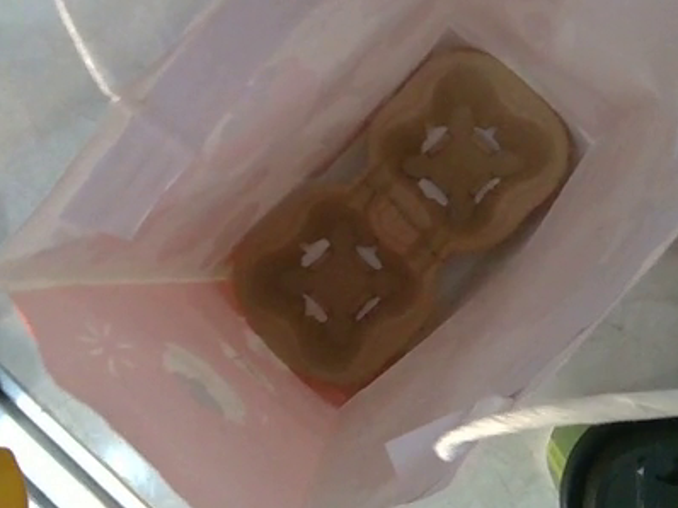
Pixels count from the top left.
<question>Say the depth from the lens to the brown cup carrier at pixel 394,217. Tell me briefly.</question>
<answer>Looks like 40.1 centimeters.</answer>
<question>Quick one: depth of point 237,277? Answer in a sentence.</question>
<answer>I'd estimate 40.6 centimeters.</answer>
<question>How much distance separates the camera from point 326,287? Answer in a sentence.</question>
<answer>The depth is 41.6 centimeters.</answer>
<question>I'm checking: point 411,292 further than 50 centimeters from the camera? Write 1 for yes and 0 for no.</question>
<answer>0</answer>
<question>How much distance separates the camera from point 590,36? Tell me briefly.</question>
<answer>Roughly 28.9 centimeters.</answer>
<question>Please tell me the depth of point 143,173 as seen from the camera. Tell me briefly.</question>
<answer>About 21.2 centimeters from the camera.</answer>
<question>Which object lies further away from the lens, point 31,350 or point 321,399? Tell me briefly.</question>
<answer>point 31,350</answer>
